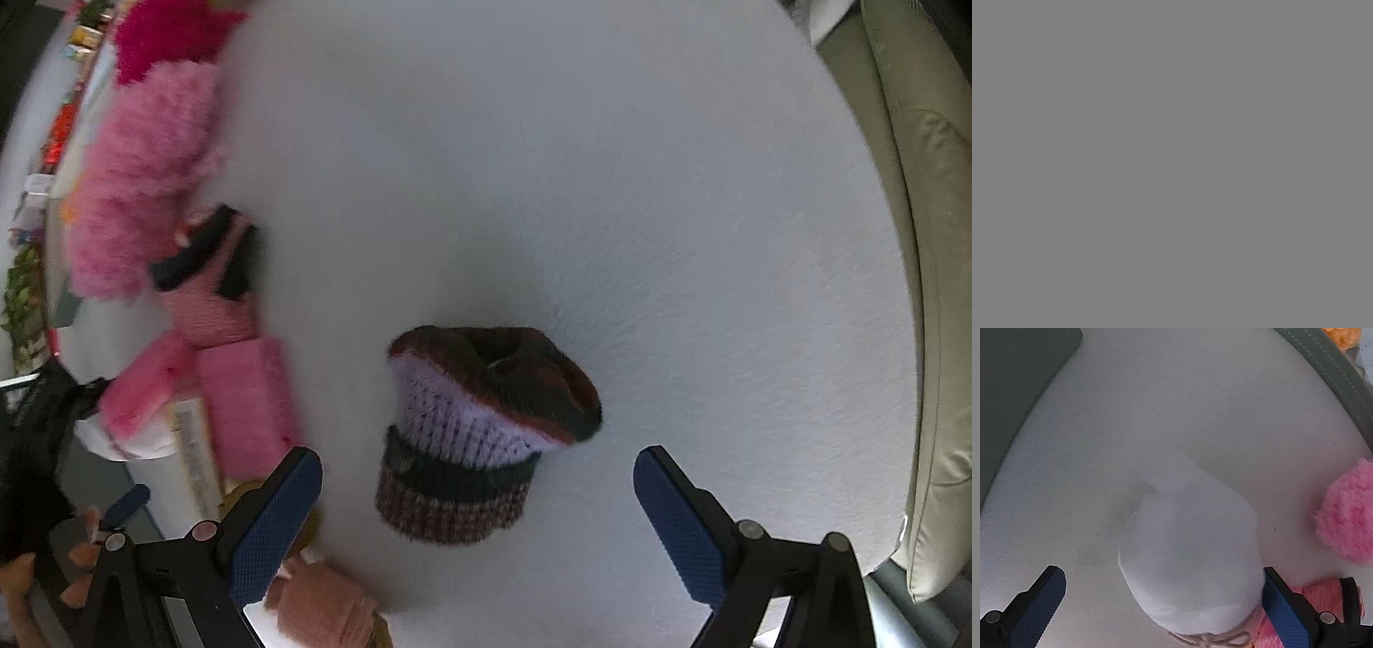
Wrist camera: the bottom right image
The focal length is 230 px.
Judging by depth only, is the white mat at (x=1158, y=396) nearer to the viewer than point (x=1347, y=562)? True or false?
True
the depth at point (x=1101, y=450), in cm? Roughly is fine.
Close to 11 cm.
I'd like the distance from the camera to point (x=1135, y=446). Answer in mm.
About 110 mm.
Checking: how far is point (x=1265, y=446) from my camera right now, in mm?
123 mm.
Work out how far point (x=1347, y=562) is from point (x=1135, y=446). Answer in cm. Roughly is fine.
Straight line: 18 cm.
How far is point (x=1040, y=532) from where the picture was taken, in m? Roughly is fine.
That's 0.10 m.
